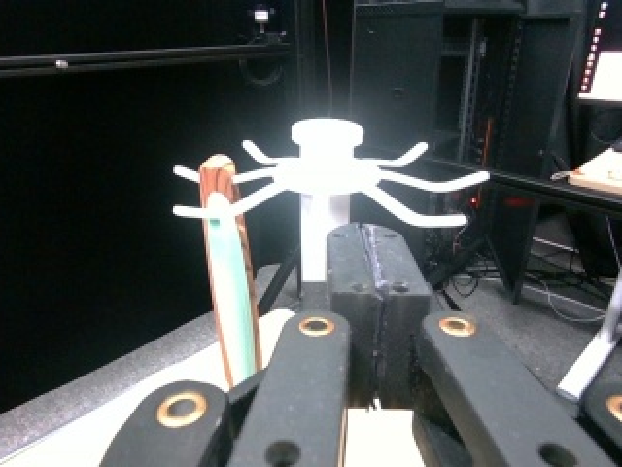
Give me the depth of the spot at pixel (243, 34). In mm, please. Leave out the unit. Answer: 1364
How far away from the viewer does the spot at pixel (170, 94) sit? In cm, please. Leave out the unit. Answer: 125.7
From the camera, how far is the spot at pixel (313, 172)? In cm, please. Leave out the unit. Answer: 14.0
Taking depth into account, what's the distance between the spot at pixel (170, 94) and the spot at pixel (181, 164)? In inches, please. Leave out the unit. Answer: 8.5
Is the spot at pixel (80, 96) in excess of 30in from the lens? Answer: Yes.
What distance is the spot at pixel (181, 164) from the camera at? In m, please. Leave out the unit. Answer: 1.357
